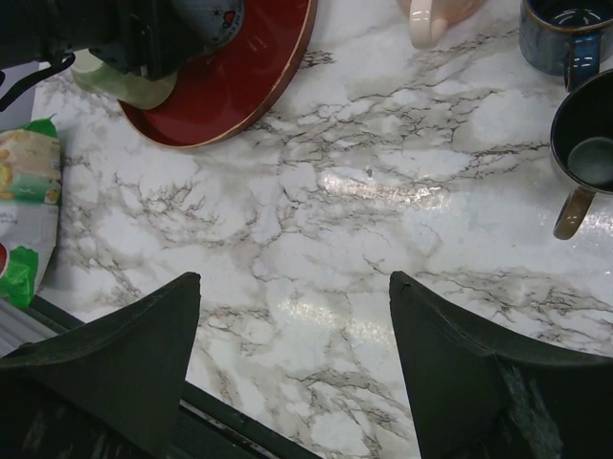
<question>If I put my fingers on the left side of the navy mug @ (565, 33), from the camera's view, are they between the navy mug @ (565, 33) and the pale pink ceramic mug @ (431, 16)?</question>
<answer>Yes.</answer>
<question>To drag a cursor across this photo from the brown mug @ (581, 128) to the pale pink ceramic mug @ (431, 16), which way would you move the mouse, right or left?</question>
<answer>Left.</answer>
<question>If this photo were mirrored side-to-side, on which side of centre would the brown mug @ (581, 128) be: right or left?</question>
<answer>Left.</answer>
